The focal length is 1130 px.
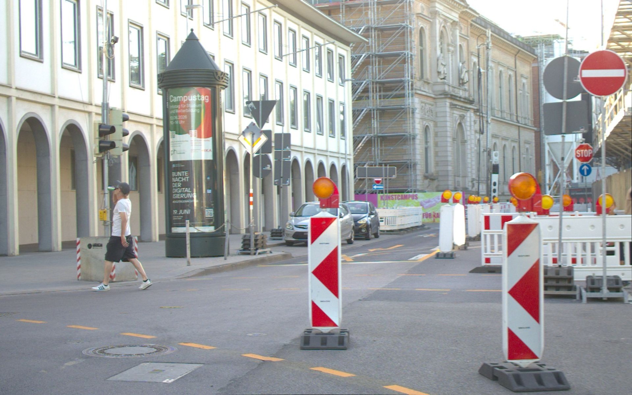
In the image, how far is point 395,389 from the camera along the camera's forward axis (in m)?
8.27

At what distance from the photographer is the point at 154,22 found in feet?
127

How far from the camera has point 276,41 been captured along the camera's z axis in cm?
5386

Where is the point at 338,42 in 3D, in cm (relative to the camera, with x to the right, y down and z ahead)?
(144, -871, 6546)

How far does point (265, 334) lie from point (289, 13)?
45.9 m

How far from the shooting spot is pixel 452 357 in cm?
973

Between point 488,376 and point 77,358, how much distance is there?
3.69 metres

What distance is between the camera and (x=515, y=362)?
27.2 feet

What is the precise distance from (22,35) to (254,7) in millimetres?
22589

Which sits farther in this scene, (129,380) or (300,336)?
(300,336)

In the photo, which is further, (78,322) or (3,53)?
(3,53)

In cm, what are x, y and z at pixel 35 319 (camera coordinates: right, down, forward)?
(-318, 143, 1286)

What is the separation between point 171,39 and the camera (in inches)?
1605

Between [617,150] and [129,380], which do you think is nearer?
[129,380]

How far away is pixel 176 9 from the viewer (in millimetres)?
40882

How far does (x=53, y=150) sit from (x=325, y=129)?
3177 cm

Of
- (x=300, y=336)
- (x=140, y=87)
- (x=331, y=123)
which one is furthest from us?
(x=331, y=123)

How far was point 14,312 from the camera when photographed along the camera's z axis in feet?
45.4

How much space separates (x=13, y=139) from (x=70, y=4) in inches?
210

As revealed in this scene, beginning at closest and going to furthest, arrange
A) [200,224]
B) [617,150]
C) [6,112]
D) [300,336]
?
1. [300,336]
2. [200,224]
3. [6,112]
4. [617,150]

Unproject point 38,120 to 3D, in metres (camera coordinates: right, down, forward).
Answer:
(-7.51, -1.96, 30.75)

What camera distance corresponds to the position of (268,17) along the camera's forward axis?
52384mm

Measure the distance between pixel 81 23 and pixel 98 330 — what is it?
23.3 m
